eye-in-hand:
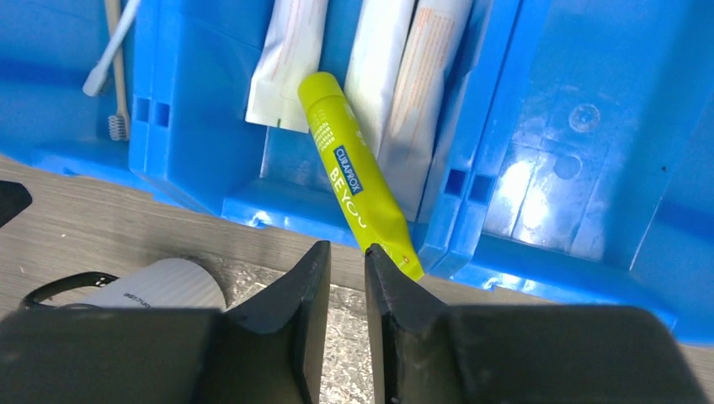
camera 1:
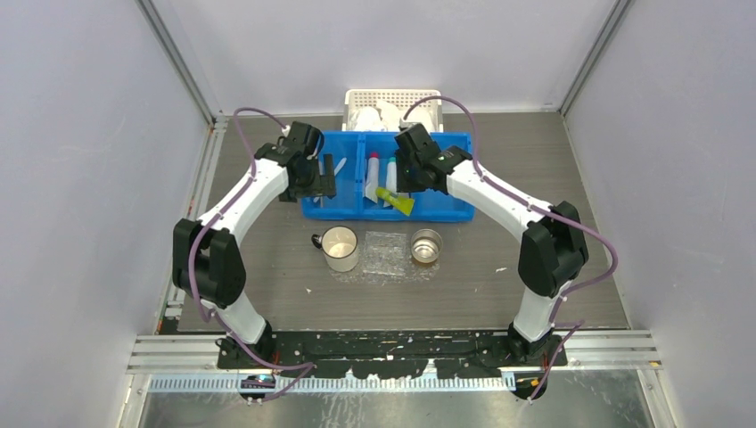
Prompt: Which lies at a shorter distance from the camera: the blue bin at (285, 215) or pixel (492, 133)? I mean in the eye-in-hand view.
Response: pixel (492, 133)

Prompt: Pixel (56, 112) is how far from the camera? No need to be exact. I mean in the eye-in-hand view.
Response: 11 inches

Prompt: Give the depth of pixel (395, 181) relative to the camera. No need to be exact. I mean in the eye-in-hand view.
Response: 10 inches

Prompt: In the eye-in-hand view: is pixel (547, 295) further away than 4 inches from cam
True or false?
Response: true

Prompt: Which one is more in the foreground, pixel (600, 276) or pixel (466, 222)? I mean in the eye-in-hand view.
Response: pixel (466, 222)

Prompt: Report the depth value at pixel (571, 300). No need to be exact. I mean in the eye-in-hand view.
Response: 8 inches

